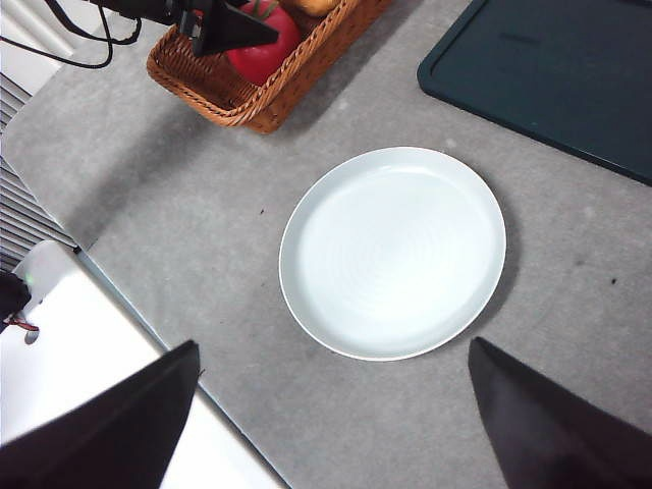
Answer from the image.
Question: I want to know the distance between the gripper fingertips and the tomato. I need it in cm.
Answer: 41.4

Question: I want to know the distance between the gripper fingertips and the white plate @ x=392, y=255. I need it in cm.
Answer: 26.2

